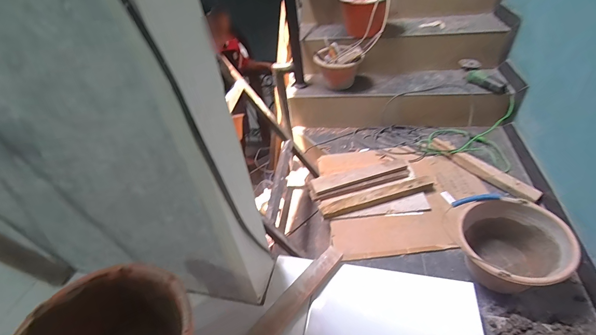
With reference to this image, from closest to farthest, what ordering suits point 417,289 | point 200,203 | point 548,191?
1. point 200,203
2. point 417,289
3. point 548,191

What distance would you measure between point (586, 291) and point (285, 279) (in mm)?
954

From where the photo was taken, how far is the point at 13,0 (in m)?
0.340

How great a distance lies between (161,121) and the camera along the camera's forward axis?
1.364 ft

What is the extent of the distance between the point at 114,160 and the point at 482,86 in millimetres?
1646

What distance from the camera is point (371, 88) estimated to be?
1.642 m

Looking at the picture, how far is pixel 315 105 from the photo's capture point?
1682 millimetres

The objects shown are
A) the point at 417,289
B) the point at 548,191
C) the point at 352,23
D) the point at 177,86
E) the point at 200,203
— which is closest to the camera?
the point at 177,86

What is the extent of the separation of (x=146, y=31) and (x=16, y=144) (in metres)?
0.416

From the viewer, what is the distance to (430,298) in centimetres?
72.5

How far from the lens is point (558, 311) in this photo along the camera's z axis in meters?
0.886

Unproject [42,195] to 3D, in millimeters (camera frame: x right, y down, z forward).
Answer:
(-547, 60, 646)

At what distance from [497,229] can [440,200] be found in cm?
26.6

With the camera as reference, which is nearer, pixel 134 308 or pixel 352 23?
pixel 134 308

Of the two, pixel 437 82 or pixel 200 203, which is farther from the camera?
pixel 437 82

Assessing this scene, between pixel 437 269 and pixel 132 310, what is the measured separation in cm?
93.0

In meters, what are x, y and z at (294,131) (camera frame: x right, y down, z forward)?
(-0.016, -0.213, 1.770)

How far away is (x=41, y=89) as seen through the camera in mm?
432

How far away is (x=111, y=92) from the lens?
0.404 m

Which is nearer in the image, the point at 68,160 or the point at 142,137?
the point at 142,137

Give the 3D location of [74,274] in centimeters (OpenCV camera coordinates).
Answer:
(-68.8, 33.2, 92.9)

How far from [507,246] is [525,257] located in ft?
0.185

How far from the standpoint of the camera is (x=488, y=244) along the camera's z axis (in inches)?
41.22
